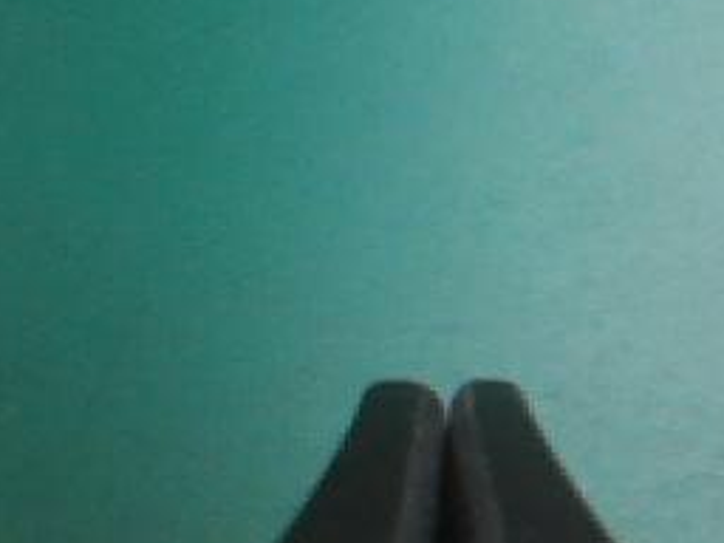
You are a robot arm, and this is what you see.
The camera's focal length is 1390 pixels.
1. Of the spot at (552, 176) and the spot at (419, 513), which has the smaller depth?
The spot at (419, 513).
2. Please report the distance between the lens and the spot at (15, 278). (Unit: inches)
13.5 in.
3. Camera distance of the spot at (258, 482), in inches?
12.6 in.
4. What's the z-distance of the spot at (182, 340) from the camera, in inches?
13.1 in.
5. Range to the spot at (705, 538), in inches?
11.7 in.
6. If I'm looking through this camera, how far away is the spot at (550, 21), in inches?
13.1 in.
